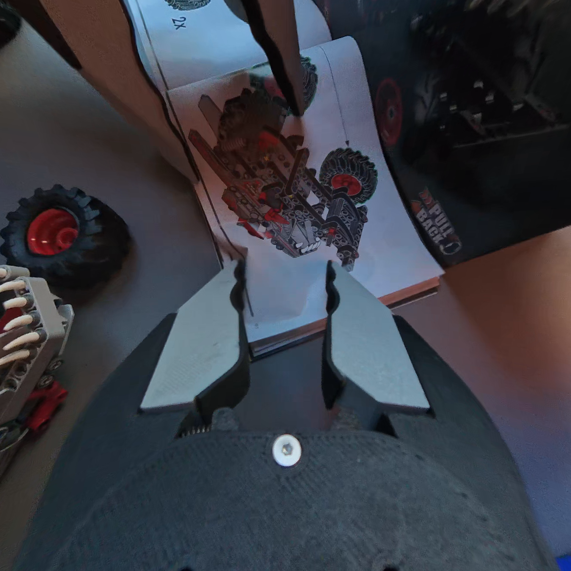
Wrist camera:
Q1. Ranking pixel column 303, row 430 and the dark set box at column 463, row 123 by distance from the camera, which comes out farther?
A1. Pixel column 303, row 430, it's more distant.

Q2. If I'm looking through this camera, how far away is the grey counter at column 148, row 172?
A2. About 16.4 centimeters from the camera.

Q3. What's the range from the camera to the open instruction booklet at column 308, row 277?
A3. It's about 15.3 centimeters away.

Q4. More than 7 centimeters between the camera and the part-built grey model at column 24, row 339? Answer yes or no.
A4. yes

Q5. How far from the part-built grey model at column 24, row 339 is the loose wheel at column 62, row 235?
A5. About 6.9 centimeters.

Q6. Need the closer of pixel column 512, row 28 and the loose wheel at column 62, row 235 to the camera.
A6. Pixel column 512, row 28, it seems.

